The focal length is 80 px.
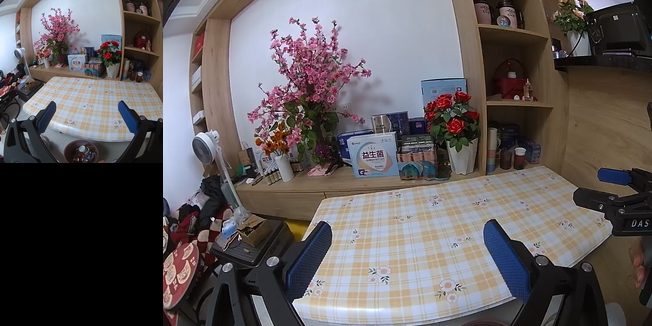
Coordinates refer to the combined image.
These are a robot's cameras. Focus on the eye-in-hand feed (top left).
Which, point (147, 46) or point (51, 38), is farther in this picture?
point (51, 38)

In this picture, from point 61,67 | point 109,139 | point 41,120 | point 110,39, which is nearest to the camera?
point 41,120

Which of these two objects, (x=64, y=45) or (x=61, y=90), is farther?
(x=64, y=45)

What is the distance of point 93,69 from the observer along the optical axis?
878 mm

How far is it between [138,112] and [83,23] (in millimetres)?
1293

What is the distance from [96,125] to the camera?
0.379 meters

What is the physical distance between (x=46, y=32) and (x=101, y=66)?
4.679 ft

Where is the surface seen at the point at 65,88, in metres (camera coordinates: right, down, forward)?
(-0.146, 0.068, 0.712)

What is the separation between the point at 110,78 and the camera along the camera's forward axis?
2.802 feet

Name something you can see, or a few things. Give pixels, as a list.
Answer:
- brown bin [67, 149]

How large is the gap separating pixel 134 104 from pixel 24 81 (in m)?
1.720

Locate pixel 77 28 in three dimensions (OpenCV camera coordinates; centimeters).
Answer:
(-6.4, -70.8, 86.9)

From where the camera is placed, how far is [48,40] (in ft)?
3.427

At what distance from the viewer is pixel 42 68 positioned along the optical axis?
1462 millimetres

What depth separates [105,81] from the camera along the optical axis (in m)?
0.765

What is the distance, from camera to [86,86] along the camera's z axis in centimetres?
72.1

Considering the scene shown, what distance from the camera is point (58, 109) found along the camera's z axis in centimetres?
50.2

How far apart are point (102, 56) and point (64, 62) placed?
785 mm
